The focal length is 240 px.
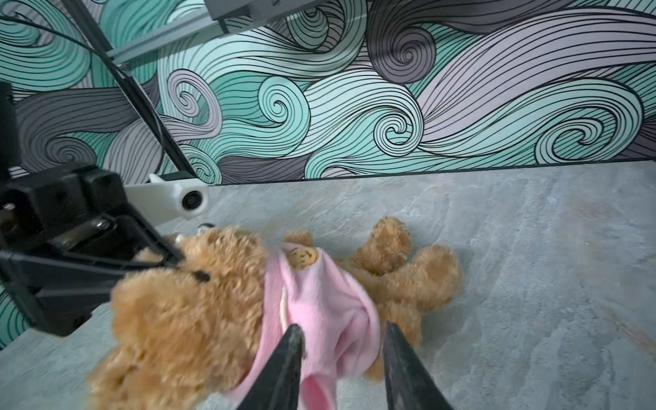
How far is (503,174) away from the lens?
0.447m

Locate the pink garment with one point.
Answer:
(315, 296)

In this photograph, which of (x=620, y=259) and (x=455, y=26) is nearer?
(x=620, y=259)

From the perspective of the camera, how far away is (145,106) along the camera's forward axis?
0.749 m

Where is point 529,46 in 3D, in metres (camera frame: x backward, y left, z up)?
(-0.374, -0.339, 0.249)

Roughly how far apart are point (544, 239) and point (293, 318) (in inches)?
14.63

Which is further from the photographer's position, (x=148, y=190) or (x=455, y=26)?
(x=455, y=26)

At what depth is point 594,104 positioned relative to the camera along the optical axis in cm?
38.5

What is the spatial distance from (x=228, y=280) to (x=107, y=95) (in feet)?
2.700

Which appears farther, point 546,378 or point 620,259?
point 620,259

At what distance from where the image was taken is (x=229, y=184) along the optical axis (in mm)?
849

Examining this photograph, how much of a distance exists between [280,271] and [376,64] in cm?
46.2

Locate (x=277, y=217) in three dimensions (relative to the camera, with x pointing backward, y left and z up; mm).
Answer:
(-565, 116, -28)

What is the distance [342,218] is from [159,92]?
0.665 metres

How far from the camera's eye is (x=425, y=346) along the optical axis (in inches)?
10.66

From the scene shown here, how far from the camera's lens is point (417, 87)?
47.6cm

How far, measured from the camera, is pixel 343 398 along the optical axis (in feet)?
0.851

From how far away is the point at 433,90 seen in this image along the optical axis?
0.468m
